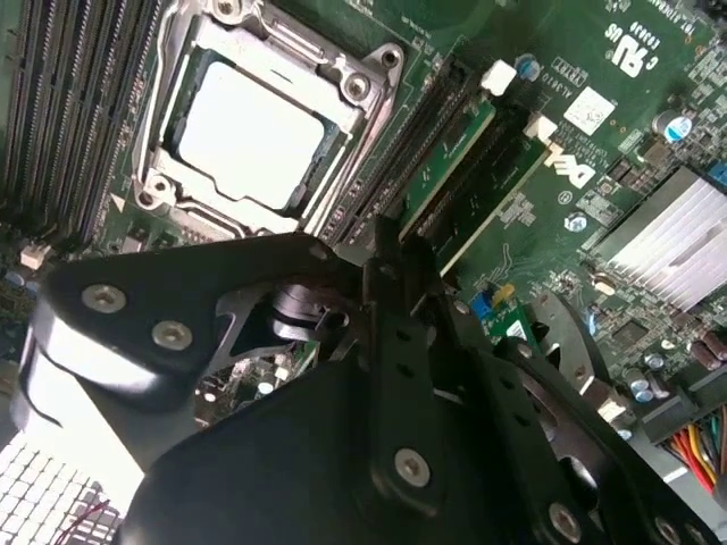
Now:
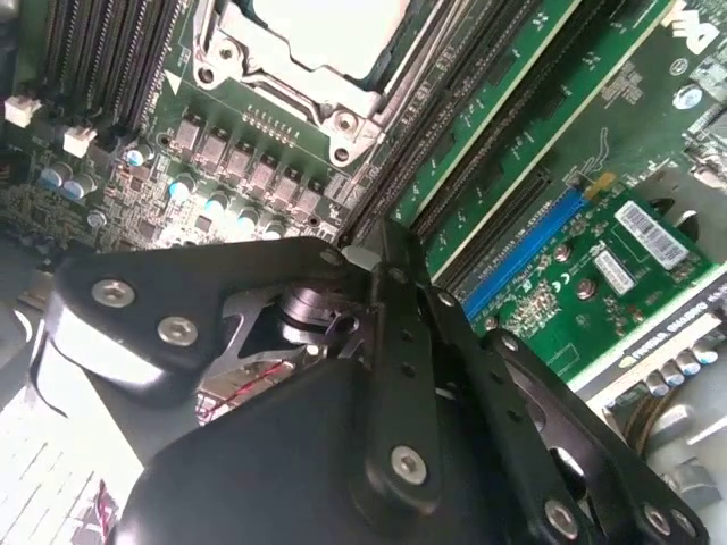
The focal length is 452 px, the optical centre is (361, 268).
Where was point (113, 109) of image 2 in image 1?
[67, 223]
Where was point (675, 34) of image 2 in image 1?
[558, 172]
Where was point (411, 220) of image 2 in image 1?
hidden
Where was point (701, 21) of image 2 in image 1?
[578, 162]
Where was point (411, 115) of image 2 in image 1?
[330, 232]
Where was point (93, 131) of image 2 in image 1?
[47, 247]
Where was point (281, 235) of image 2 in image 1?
hidden
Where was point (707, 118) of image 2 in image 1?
[596, 238]
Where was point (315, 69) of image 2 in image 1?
[238, 200]
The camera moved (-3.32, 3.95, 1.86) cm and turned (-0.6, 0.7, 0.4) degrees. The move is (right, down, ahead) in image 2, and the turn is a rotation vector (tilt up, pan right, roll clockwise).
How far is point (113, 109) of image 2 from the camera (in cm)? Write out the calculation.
Match in image 1: (67, 223)
Lens distortion: small
Corrected for the turn = (67, 223) rotated by (0.6, -0.7, -0.4) degrees = (58, 220)
Disparity in y = 220 − 109 = 111 px
Pixels from centre = 220 − 268 = -48 px
Depth = (focal length × move down − pixels from centre × move ahead) / disparity = (452 × 3.95 − (-48) × 1.86) / 111 = (1785.4 − (-89.28)) / 111 = 1874.68 / 111 = 16.9 cm
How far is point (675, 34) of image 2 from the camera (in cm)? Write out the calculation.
Match in image 1: (558, 172)
Lens distortion: small
Corrected for the turn = (558, 172) rotated by (0.6, -0.7, -0.4) degrees = (551, 166)
Disparity in y = 166 − 34 = 132 px
Pixels from centre = 166 − 268 = -102 px
Depth = (focal length × move down − pixels from centre × move ahead) / disparity = (452 × 3.95 − (-102) × 1.86) / 132 = (1785.4 − (-189.72)) / 132 = 1975.12 / 132 = 15.0 cm
